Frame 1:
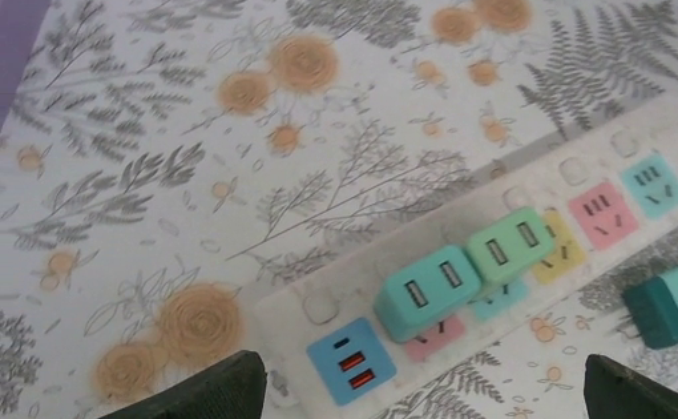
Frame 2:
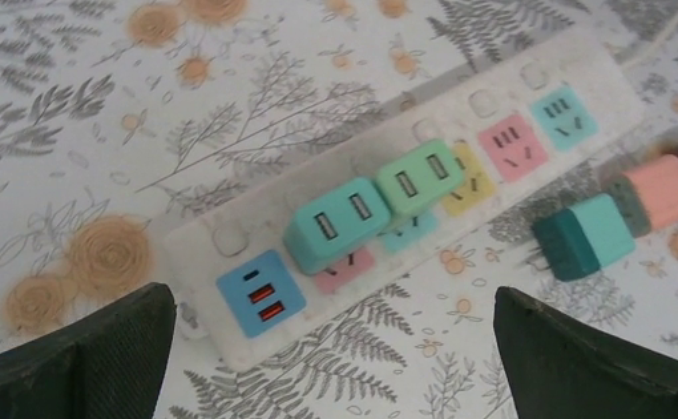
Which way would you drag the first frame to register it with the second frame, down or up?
up
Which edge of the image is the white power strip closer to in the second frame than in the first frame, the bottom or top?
top
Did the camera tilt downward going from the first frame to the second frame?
yes
